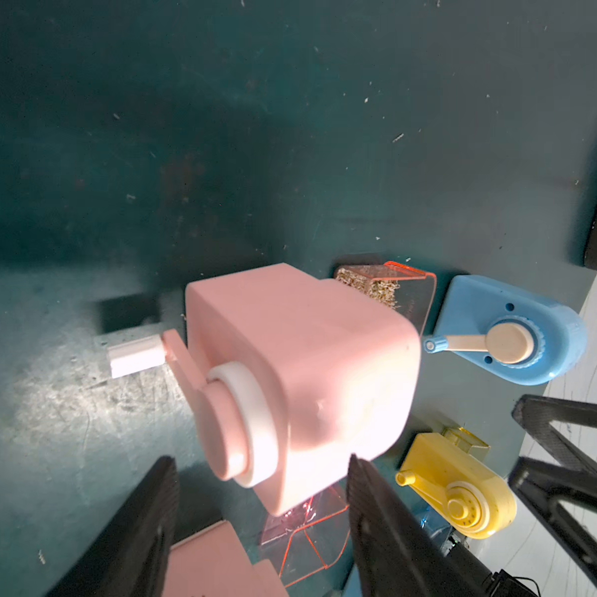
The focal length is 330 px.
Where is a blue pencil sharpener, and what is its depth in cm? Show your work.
Position in the image: (511, 330)
Edge pixels: (494, 373), (523, 290)
Apparent size = √((523 − 494)² + (373 − 290)²) = 88 px
Real size ≈ 5.9 cm
Depth = focal length × real size ÷ apparent size = 330 × 5.9 ÷ 88 = 22.1 cm
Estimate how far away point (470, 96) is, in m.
0.205
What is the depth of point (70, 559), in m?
0.155
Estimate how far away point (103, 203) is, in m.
0.115
